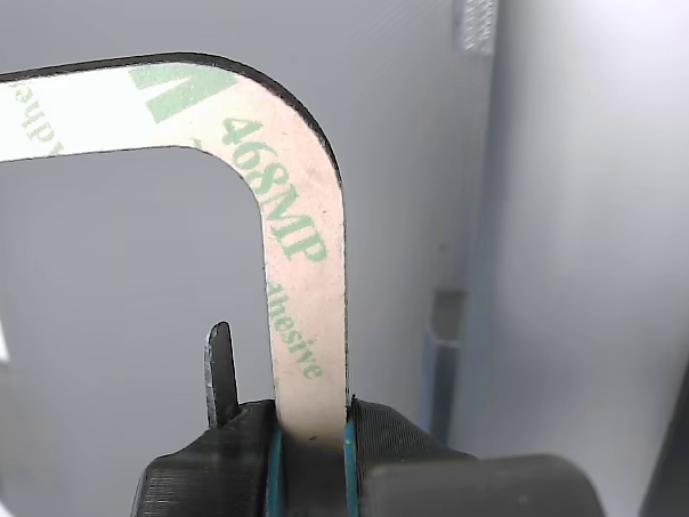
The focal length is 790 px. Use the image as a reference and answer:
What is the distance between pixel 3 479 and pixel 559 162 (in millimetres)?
228

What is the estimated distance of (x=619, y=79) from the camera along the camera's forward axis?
0.199 metres

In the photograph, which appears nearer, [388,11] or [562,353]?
[388,11]

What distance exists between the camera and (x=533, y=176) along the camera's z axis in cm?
21.7

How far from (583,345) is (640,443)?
0.050 meters

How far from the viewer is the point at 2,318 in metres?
0.223

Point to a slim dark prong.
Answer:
[220, 372]

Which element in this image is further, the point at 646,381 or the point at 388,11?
the point at 646,381

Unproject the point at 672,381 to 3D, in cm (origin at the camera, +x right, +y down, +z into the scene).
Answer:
(11.0, 4.1, 24.0)

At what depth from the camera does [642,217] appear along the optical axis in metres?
0.218

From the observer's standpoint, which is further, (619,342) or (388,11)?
(619,342)

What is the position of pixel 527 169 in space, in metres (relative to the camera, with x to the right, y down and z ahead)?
(0.051, -0.025, 0.216)

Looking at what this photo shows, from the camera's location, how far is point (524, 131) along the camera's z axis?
21.0 centimetres

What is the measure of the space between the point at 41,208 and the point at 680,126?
0.181 m

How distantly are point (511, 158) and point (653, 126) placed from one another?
0.043m

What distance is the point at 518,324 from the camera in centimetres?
23.8

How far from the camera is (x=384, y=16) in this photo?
17.0cm

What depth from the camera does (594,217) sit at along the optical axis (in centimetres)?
22.0
